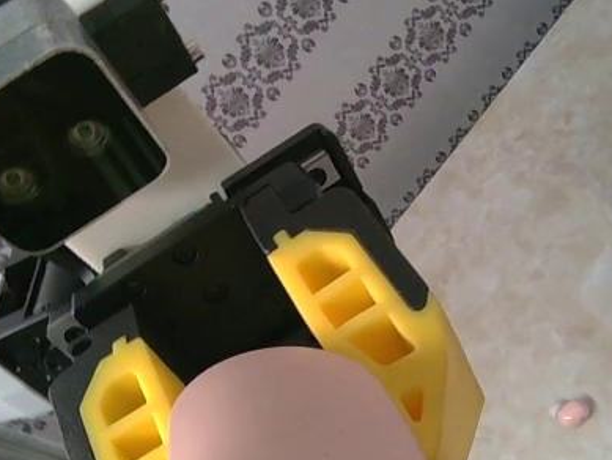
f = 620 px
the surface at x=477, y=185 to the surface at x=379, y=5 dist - 21.4 cm
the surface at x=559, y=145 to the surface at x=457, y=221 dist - 11.5 cm
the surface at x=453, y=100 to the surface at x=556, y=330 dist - 34.9 cm
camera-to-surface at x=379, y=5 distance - 65.8 cm
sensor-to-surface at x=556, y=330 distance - 45.6 cm
